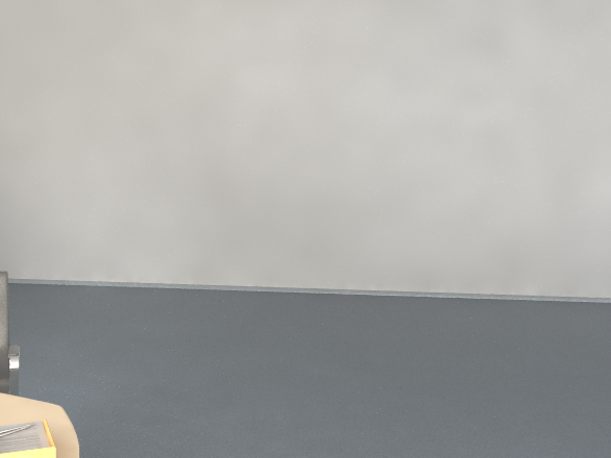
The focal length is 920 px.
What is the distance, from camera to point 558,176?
298 inches

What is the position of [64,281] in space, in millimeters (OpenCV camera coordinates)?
(-2012, 440, 7573)

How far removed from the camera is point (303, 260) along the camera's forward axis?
25.1 feet

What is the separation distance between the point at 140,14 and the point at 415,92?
87.9 inches

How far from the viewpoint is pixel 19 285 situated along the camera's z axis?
749cm

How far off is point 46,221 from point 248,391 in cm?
272

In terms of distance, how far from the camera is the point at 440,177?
753 cm

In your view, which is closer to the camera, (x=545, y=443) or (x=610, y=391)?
(x=545, y=443)

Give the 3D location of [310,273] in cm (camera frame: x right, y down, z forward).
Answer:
(4, 37, 768)

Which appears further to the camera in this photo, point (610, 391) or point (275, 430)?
point (610, 391)

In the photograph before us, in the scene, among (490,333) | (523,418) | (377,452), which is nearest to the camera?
(377,452)

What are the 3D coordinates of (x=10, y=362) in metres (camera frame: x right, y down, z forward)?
(-1.31, 0.60, 4.03)

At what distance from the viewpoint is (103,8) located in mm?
7070

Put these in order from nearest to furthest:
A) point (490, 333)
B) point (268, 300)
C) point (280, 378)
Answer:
point (280, 378) < point (490, 333) < point (268, 300)

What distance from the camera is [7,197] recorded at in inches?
291

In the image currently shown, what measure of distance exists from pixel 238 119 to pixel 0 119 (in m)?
1.91

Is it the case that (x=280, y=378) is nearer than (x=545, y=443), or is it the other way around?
(x=545, y=443)

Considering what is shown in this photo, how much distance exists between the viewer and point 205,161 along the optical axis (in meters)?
7.41

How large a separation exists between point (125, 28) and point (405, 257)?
2.91 meters

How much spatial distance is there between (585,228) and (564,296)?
59 centimetres

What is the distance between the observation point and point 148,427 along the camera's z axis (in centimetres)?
516

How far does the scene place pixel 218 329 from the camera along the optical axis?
22.1 feet

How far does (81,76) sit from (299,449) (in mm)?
3667
